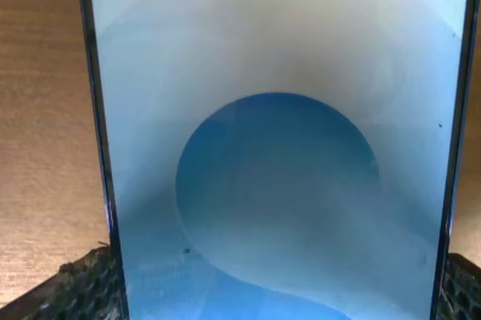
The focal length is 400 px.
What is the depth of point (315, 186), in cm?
8.4
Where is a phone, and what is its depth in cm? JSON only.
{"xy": [280, 51], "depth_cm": 7.6}
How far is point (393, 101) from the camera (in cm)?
7.7
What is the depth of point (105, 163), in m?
0.084
